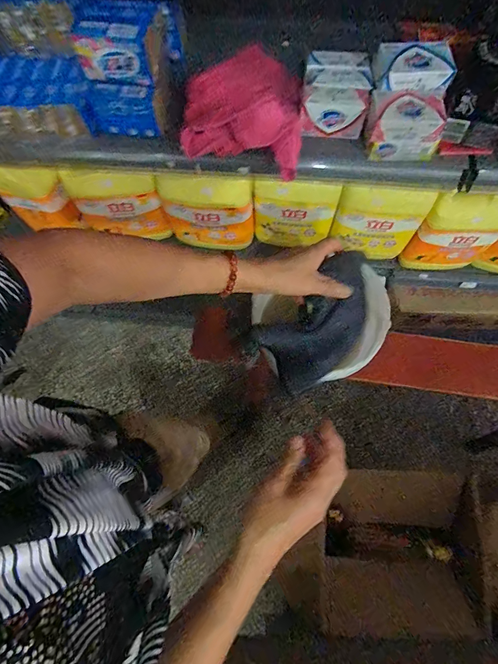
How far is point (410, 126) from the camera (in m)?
0.493
